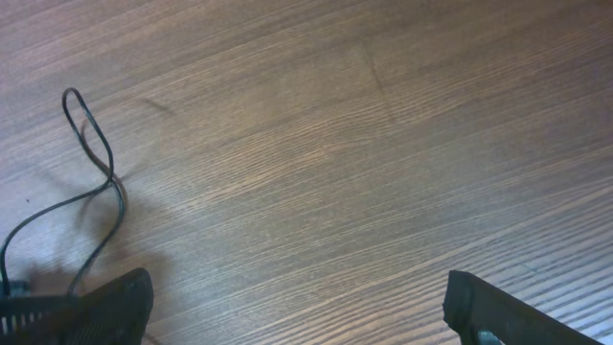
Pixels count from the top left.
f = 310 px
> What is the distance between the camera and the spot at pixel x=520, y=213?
The spot at pixel x=520, y=213 sits about 27.5 cm away.
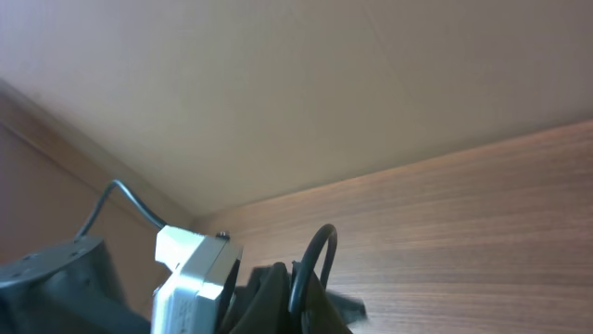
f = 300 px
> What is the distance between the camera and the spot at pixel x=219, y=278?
The spot at pixel x=219, y=278 sits about 14.4 cm away.
